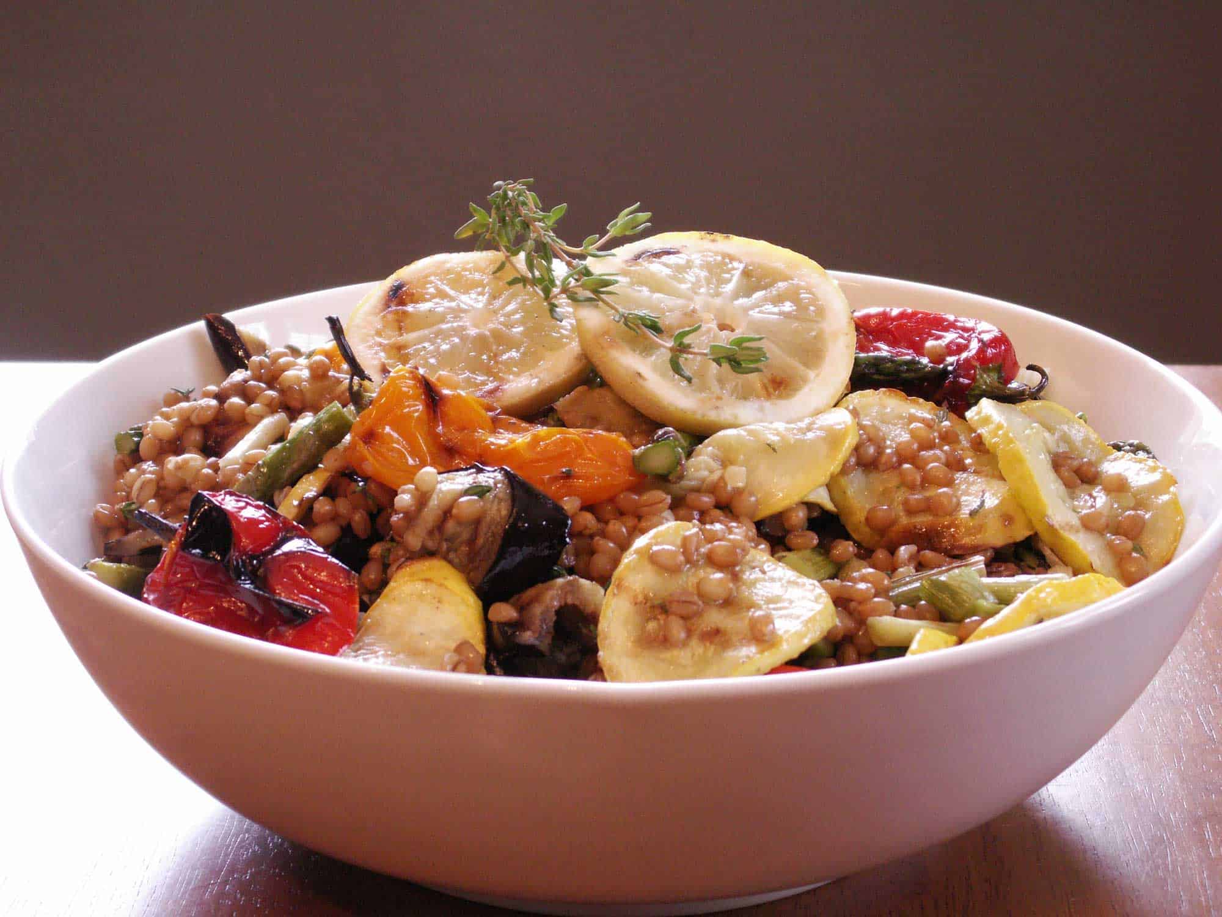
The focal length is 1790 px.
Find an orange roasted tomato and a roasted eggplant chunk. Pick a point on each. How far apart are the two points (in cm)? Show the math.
Orange roasted tomato: at (482, 440), depth ≈ 35.1 cm
Roasted eggplant chunk: at (491, 529), depth ≈ 32.3 cm
Offset in the image plane ≈ 1.7 cm
Depth offset = 35.1 - 32.3 = 2.8 cm
Straight-line distance = sqrt(offset in the image plane^2 + depth offset^2) = sqrt(1.7^2 + 2.8^2) = 3.3 cm
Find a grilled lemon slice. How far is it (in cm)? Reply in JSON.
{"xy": [722, 315], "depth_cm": 38.1}
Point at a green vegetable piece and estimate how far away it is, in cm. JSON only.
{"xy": [296, 453], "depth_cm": 36.2}
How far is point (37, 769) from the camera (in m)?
0.36
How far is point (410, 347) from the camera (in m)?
0.39
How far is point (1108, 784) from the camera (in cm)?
34.9
